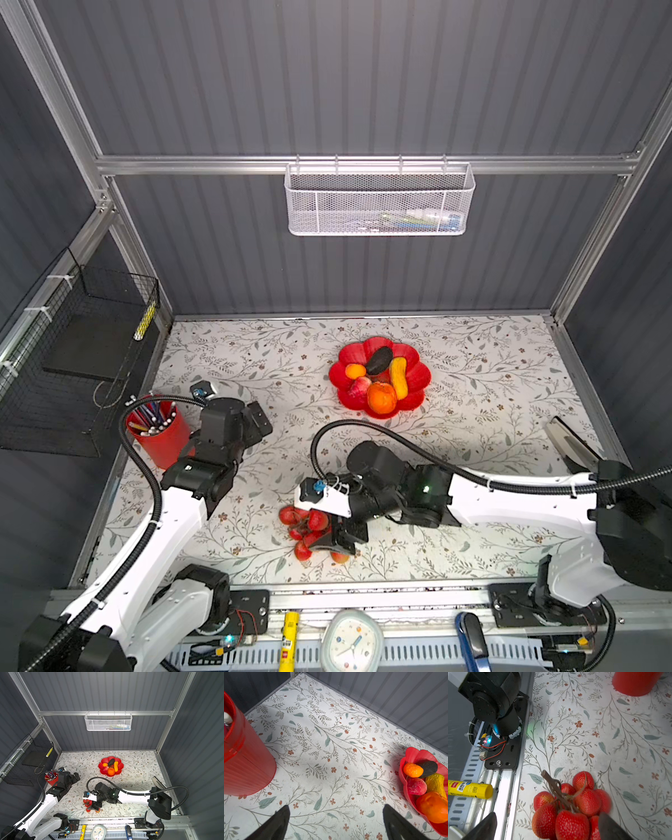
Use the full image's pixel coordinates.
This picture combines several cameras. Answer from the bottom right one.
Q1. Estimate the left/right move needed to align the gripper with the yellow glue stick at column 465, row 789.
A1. 14.6 centimetres left

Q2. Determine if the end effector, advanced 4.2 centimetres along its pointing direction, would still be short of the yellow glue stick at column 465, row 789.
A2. yes

